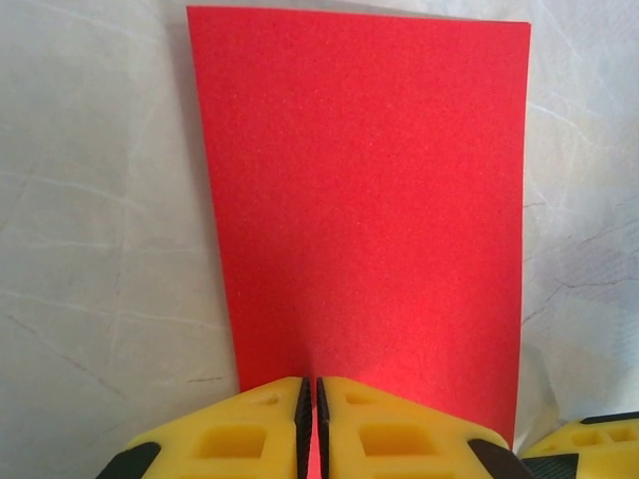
So how far away from us is the spot at pixel 345,216 in this picture (cm)?
8.9
Estimate the camera's range to the spot at pixel 507,165. Measure in cm.
11.7
Where along the depth axis is the spot at pixel 237,11, counting from the camera (cm)?
6.8
Between the spot at pixel 163,280 and the spot at pixel 626,62, which is at greater depth?
spot at pixel 626,62
